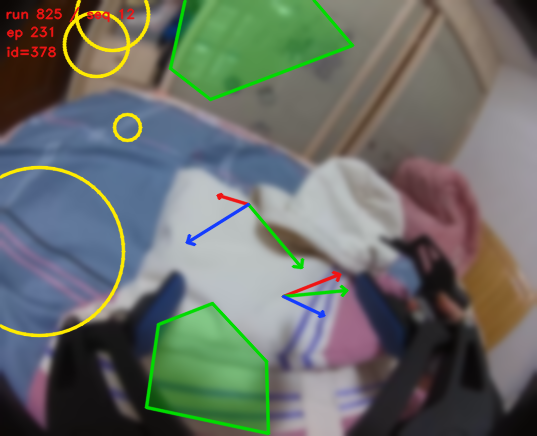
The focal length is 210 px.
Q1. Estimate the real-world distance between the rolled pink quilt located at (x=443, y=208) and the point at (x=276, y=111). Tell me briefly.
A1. I'd say 35.4 inches.

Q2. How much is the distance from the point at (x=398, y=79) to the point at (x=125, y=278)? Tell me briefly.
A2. It comes to 51.7 inches.

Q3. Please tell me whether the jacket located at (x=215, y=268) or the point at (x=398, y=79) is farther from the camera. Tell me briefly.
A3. That would be the point at (x=398, y=79).

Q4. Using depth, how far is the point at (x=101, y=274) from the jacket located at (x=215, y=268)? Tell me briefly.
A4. Around 4.6 inches, point to point.

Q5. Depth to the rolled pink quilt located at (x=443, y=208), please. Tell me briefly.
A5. Estimated at 26.9 inches.

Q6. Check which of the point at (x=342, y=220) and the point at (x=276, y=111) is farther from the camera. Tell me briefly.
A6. The point at (x=276, y=111), I'd say.

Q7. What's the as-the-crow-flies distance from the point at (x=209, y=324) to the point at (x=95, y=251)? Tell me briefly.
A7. Estimated: 5.5 inches.

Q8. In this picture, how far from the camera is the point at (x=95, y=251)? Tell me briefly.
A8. It's 5.9 inches away.

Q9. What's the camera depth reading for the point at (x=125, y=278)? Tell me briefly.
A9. Roughly 6.2 inches.

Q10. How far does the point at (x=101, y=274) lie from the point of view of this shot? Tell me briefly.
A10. Approximately 5.6 inches.

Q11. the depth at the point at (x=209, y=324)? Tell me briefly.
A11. Maybe 5.2 inches.

